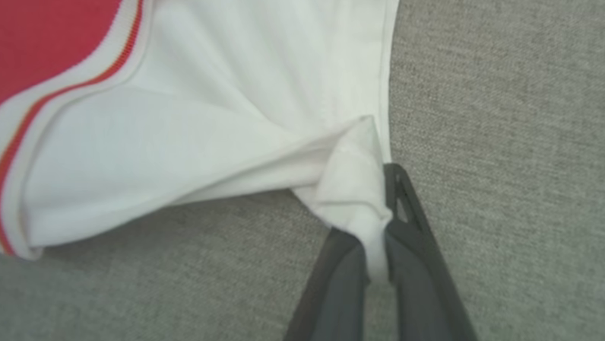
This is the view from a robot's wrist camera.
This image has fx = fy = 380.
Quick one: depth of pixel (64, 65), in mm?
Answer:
139mm.
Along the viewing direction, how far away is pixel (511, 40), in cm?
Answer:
11.2cm.
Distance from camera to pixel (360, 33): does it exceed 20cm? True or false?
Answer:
False.
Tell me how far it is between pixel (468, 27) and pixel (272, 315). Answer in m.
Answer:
0.112m.
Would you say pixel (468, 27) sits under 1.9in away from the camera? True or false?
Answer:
False.
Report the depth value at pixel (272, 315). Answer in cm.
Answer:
11.9cm.
